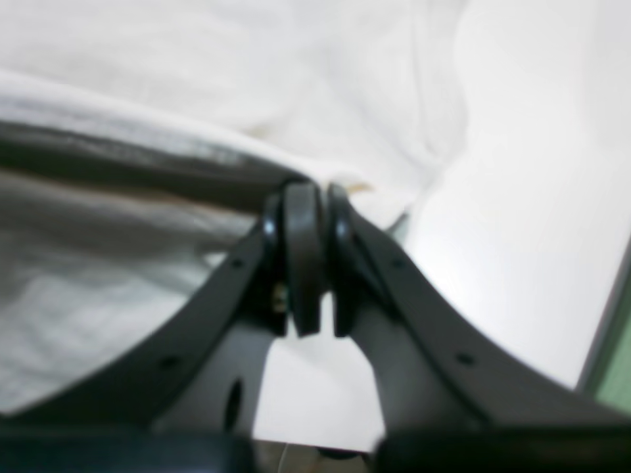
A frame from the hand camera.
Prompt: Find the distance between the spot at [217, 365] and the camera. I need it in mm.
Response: 63mm.

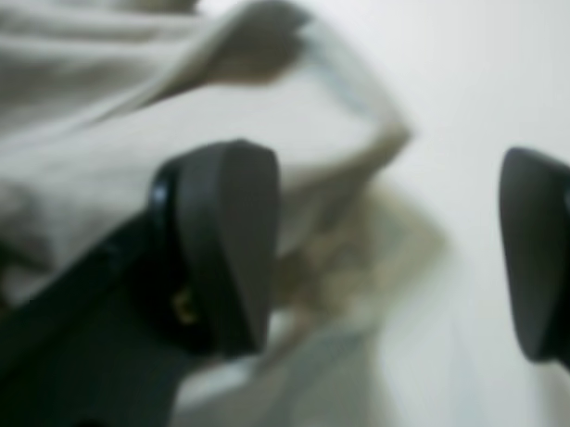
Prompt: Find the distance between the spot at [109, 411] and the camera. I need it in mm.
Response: 76mm.

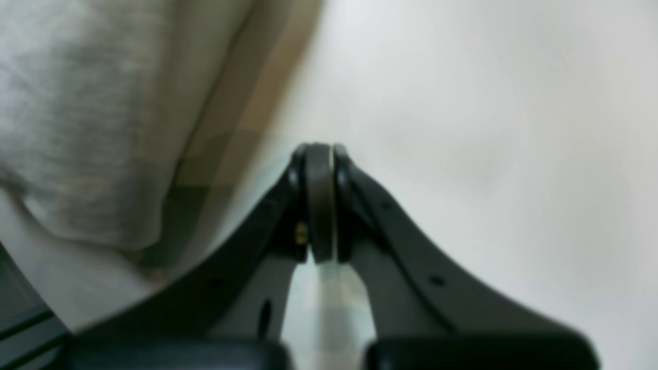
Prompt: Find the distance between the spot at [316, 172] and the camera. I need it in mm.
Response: 93mm.

